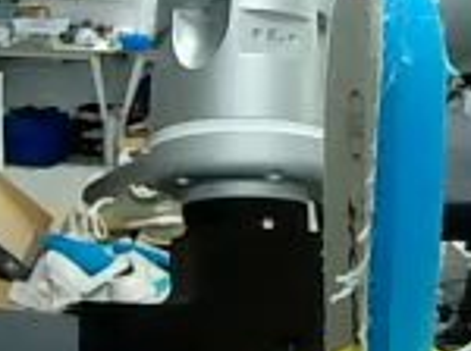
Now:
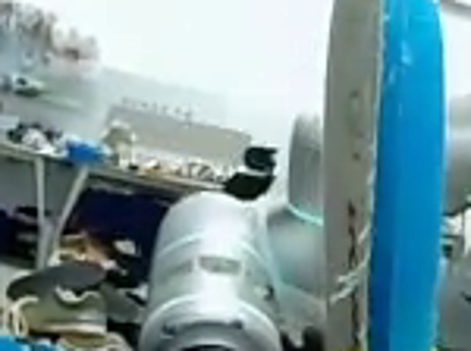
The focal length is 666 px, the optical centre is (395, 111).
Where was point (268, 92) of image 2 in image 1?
out of view
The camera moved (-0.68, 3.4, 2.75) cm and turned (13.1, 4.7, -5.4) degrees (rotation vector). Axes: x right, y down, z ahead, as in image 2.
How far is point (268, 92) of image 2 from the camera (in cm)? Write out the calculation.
Match in image 1: out of view, so can't triangulate
Estimated depth ~ 468.4 cm
